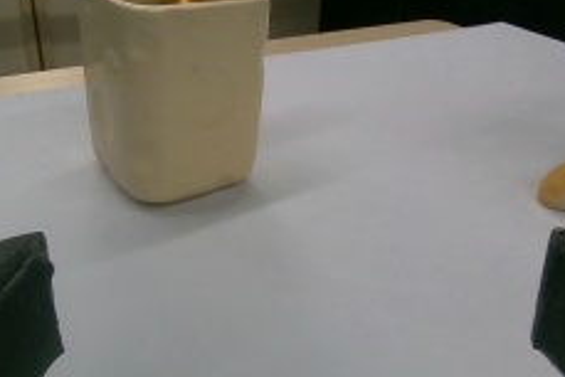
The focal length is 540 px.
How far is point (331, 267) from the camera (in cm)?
26.6
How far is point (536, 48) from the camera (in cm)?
60.7
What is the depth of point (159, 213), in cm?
29.5
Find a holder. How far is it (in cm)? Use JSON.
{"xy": [176, 82], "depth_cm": 25.4}
